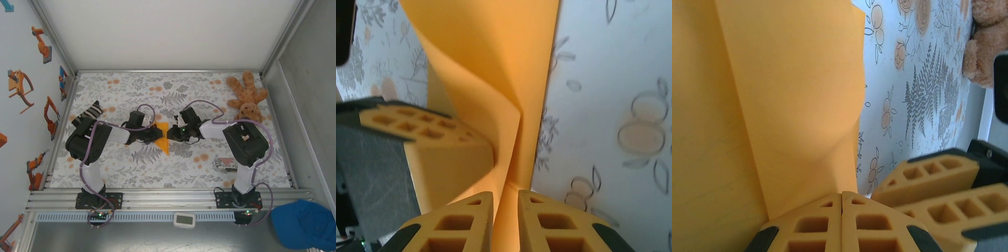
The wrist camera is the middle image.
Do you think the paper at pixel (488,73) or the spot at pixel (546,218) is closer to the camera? the spot at pixel (546,218)
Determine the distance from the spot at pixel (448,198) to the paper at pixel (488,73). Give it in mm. 62 mm
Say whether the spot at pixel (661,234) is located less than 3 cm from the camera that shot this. no
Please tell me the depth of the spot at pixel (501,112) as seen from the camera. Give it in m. 0.100 m
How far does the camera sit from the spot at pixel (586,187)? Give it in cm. 8.1 cm
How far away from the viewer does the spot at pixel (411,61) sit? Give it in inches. 6.3 in
